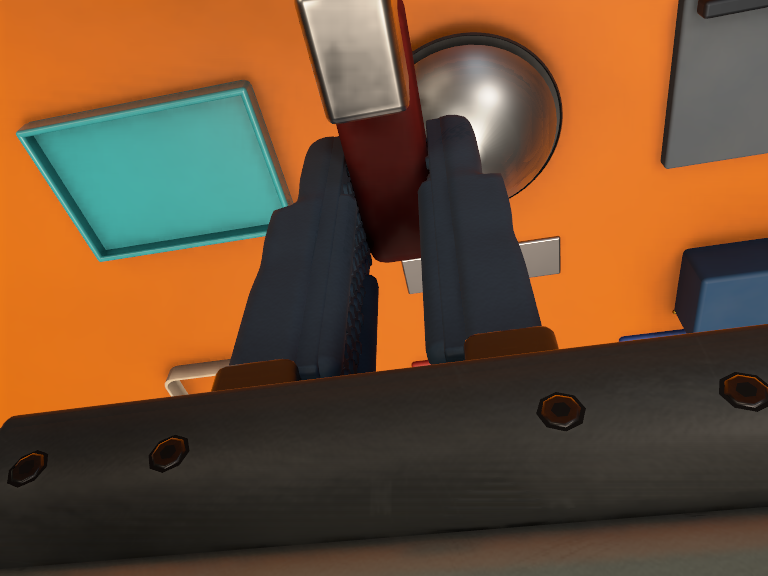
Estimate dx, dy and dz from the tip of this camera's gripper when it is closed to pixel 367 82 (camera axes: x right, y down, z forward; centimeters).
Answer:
(-0.6, -0.8, -4.5)

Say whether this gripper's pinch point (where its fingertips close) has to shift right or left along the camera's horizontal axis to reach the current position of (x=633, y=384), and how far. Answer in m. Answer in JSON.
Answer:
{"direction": "right", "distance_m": 0.023}

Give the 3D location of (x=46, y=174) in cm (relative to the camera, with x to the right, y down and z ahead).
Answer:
(-18.8, -6.3, 33.2)

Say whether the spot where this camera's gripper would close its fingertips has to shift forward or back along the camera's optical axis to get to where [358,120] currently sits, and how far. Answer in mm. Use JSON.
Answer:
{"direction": "back", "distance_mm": 40}

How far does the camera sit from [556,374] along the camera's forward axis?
2.54 inches

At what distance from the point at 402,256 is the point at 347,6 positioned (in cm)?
6.2

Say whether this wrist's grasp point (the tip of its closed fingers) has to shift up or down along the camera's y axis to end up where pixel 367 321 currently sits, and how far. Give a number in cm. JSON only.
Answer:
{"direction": "down", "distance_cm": 3.5}

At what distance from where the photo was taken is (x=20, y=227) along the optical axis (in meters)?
0.371

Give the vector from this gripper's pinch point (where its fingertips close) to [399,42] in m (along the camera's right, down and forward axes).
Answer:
(-0.001, -0.014, -0.048)

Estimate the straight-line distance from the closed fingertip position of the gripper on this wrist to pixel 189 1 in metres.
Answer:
0.195

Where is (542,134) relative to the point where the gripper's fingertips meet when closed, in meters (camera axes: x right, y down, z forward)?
(0.075, -0.048, 0.144)

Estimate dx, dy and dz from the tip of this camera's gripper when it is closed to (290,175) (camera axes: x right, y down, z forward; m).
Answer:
(-0.057, -0.036, 0.192)

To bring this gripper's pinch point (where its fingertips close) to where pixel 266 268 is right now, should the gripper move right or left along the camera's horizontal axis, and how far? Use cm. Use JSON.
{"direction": "left", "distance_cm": 2.4}

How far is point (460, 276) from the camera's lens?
94 mm

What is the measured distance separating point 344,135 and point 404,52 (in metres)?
0.021

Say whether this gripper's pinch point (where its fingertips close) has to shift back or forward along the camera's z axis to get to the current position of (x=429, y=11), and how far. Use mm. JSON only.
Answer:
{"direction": "forward", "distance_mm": 132}

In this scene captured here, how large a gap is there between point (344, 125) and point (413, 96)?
1.5cm

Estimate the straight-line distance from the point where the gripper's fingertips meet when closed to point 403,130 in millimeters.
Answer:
28

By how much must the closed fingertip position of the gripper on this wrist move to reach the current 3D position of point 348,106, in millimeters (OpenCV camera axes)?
(-10, -5, -42)

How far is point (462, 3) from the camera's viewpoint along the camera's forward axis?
280 millimetres
